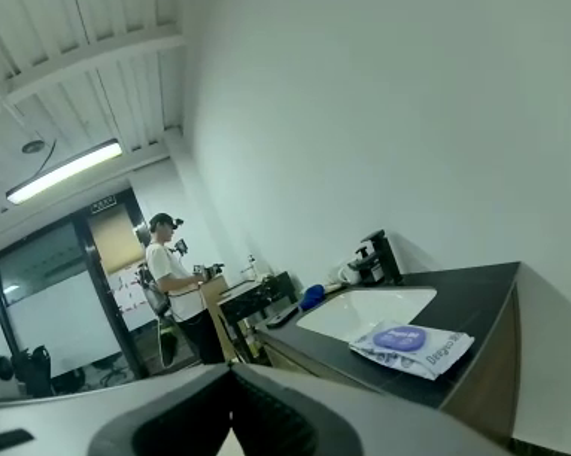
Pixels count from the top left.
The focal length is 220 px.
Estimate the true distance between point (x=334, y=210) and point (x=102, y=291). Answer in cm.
I get 301 cm.

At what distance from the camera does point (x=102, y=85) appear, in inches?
The depth is 56 in.

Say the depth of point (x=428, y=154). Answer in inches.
The camera is 23 in from point (x=428, y=154).

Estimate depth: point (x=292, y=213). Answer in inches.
That's 50 in.

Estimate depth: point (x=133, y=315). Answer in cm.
It's roughly 237 cm from the lens.

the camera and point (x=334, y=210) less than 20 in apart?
no

